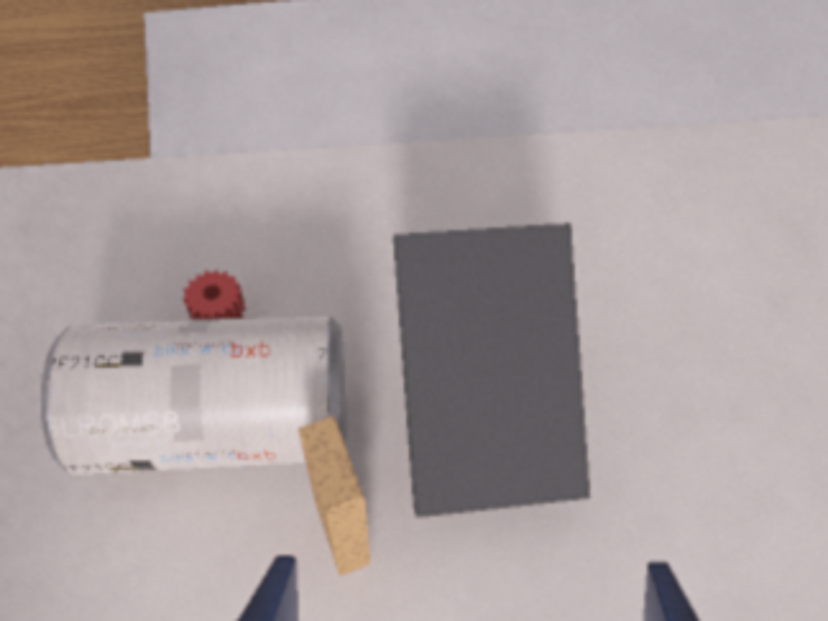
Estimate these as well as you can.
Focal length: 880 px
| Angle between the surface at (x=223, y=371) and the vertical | 78° |
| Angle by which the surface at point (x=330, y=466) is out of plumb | 90° |
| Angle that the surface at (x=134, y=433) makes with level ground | 56° |
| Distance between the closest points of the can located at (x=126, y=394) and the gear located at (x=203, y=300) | 2.1 cm |
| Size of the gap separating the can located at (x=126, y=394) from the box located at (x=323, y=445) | 0.6 cm |
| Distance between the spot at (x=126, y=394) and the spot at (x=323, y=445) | 9.2 cm |
